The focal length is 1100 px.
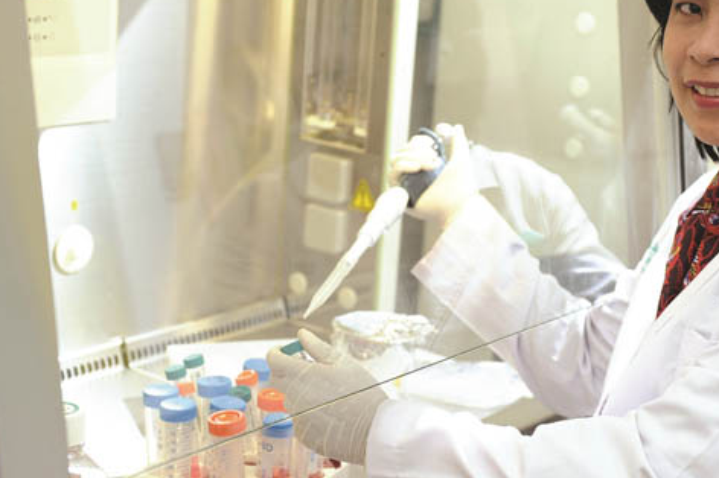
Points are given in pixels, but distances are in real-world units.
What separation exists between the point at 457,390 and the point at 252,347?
0.41 metres

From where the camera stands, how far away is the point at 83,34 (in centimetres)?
141

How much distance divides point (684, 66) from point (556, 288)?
1.49ft

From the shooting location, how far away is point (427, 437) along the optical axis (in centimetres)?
116

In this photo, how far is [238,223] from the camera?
1.85 m

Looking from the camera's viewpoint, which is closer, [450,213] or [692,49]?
[692,49]

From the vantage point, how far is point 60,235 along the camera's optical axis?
64.0 inches

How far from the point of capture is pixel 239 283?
185 centimetres

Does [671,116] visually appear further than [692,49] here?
Yes

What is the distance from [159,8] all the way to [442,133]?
18.8 inches

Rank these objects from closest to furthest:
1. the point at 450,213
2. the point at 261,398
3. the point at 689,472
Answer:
the point at 689,472 < the point at 261,398 < the point at 450,213

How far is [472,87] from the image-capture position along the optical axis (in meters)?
1.68

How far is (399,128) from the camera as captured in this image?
65.2 inches

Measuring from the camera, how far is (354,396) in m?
1.23

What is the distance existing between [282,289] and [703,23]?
84 cm

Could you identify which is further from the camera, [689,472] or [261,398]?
[261,398]

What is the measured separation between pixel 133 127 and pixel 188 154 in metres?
0.12

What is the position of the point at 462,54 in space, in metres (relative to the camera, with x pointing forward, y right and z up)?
(1.68, 0.16, 0.28)

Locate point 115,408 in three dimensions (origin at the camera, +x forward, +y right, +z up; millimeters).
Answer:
(1437, -309, -215)

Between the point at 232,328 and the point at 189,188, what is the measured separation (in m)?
0.24

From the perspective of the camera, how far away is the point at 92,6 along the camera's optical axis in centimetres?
141

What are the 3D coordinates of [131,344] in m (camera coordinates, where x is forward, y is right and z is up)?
(1.70, -0.34, -0.16)

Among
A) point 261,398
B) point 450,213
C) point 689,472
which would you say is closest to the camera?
point 689,472
